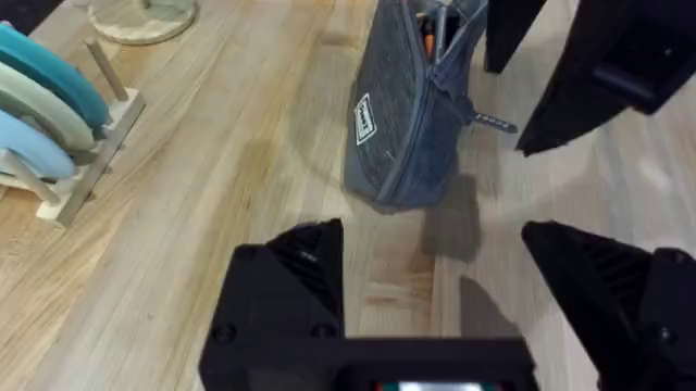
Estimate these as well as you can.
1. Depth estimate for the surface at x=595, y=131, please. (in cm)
About 37.3 centimetres.
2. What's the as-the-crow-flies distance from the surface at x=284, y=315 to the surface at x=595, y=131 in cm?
About 37.9 centimetres.
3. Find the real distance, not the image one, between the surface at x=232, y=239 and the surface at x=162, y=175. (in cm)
About 8.1 centimetres.
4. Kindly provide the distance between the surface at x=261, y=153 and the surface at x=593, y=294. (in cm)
About 25.9 centimetres.
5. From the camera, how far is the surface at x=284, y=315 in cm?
About 10.7 centimetres.
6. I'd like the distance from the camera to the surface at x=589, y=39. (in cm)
About 13.6 centimetres.
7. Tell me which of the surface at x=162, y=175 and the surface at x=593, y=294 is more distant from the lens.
The surface at x=162, y=175.
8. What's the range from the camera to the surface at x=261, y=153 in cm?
About 32.8 centimetres.
